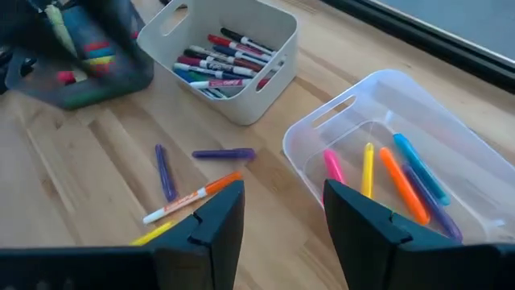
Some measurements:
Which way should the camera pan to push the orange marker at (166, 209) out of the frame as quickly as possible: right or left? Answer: right
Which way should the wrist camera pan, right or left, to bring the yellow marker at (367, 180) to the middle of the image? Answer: right
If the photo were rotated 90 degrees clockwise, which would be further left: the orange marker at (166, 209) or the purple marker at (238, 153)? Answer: the orange marker
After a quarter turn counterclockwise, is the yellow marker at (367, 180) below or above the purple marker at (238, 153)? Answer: above
